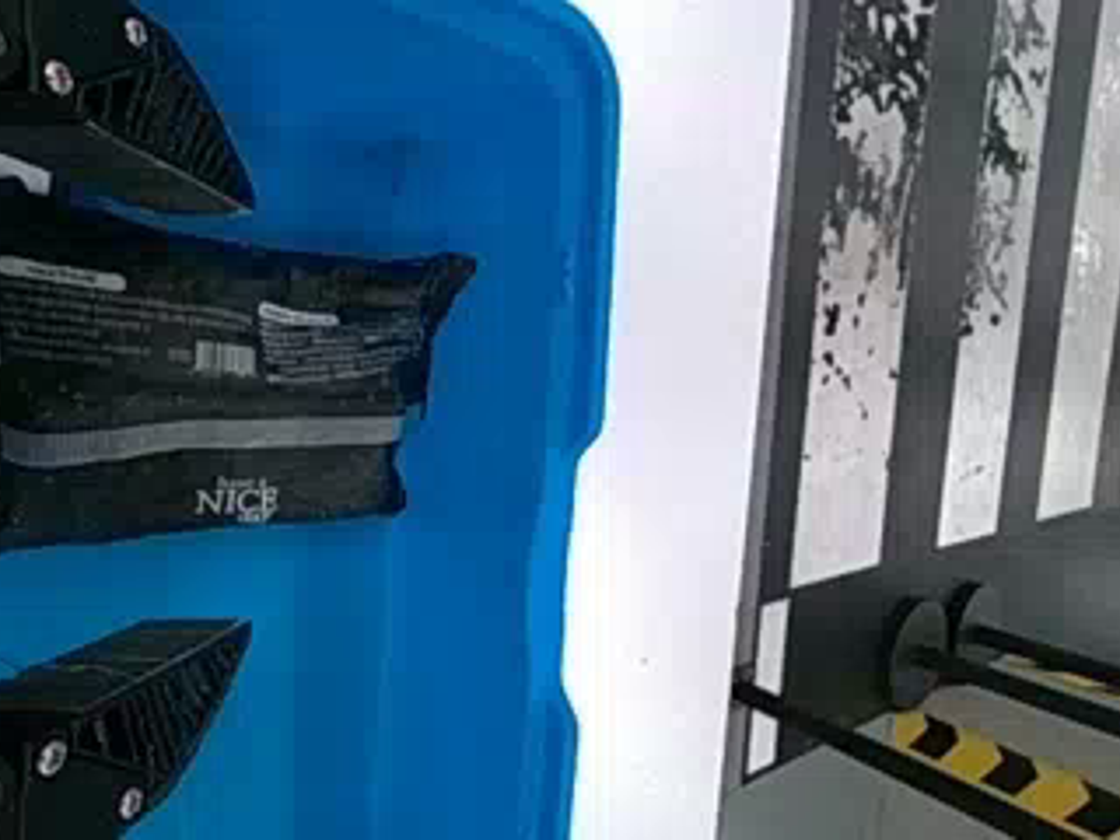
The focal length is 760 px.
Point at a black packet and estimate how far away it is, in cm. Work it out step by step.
Pixel: (215, 362)
Endpoints: (3, 372), (401, 429)
Span in pixels = sqrt((401 - 3)**2 + (429 - 372)**2) = 402 px
Actual span ~ 10.1 cm
Distance = focal length * actual span / span in pixels = 760 * 10.1 / 402 = 19.1 cm
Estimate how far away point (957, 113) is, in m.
1.995
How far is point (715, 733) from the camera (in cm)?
40.0
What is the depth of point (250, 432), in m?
0.197
